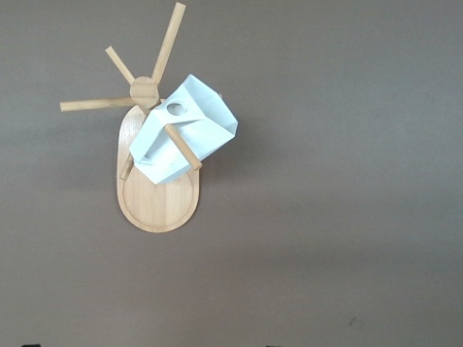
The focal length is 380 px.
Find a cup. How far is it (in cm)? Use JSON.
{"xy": [188, 135], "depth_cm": 38.4}
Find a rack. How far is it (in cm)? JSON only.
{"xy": [159, 197], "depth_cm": 63.7}
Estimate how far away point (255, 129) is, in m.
0.62
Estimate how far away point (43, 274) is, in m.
0.67
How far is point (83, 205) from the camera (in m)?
0.65
